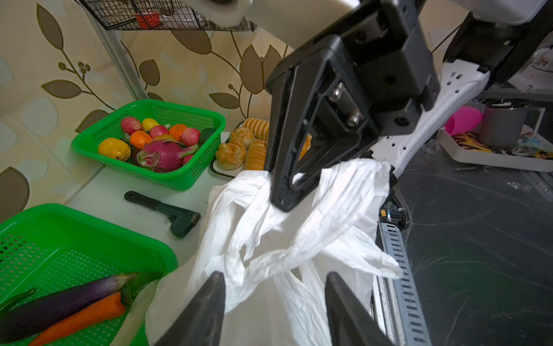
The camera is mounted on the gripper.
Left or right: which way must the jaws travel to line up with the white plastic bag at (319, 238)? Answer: right
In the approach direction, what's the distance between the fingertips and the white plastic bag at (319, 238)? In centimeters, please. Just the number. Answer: 1.5
